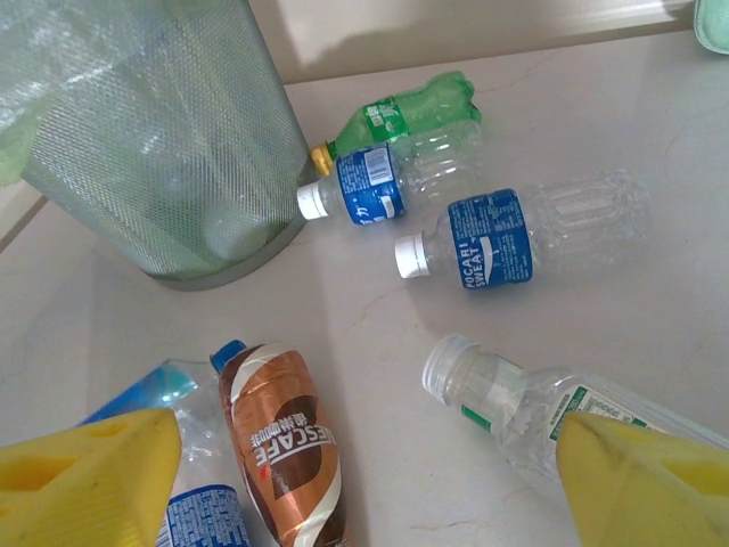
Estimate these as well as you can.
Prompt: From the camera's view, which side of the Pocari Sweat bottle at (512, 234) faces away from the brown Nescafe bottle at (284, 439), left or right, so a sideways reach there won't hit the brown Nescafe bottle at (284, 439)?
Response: right

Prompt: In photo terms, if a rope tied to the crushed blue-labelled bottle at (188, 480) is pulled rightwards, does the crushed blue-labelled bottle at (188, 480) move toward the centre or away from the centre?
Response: toward the centre

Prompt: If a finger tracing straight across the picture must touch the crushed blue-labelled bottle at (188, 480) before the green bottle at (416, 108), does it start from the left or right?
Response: left

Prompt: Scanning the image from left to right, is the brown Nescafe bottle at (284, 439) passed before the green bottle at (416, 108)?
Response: yes

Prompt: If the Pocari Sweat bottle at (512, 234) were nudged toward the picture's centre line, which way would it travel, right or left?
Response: left

